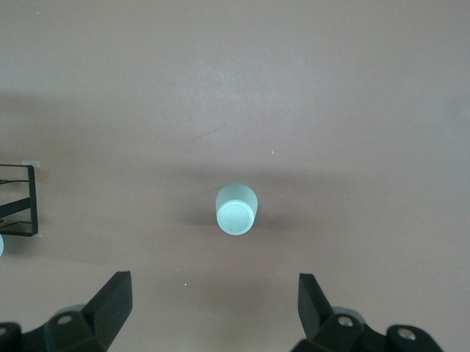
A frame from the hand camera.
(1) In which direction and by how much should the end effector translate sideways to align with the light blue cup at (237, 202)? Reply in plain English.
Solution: In the left-right direction, the light blue cup at (237, 202) is displaced from the claw by 0.014 m right.
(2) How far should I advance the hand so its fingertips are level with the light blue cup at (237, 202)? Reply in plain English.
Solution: Projected onto the approach axis, the distance from the fingertips to the light blue cup at (237, 202) comes to 0.263 m.
